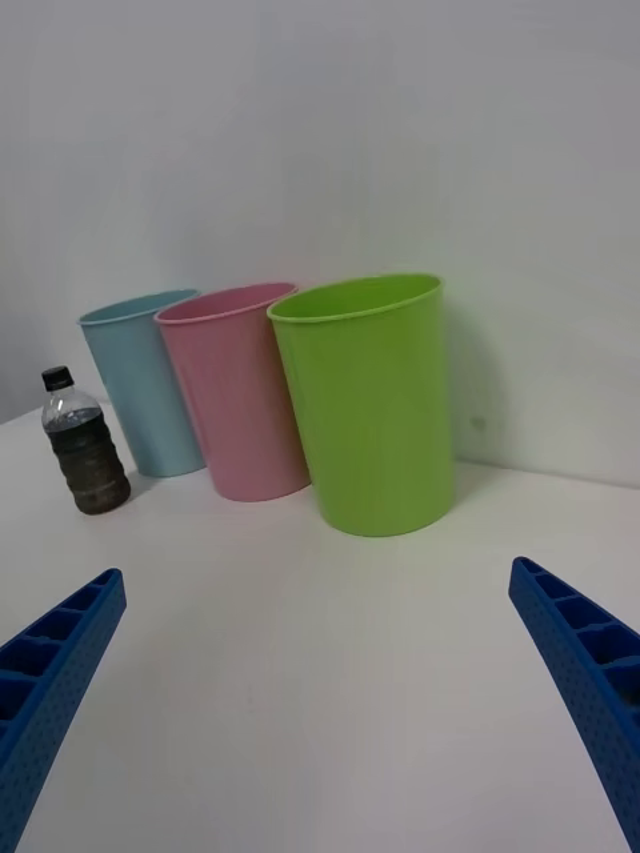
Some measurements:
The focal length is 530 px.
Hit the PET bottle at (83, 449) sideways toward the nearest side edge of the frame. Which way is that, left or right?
left
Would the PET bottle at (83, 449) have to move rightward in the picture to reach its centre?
yes
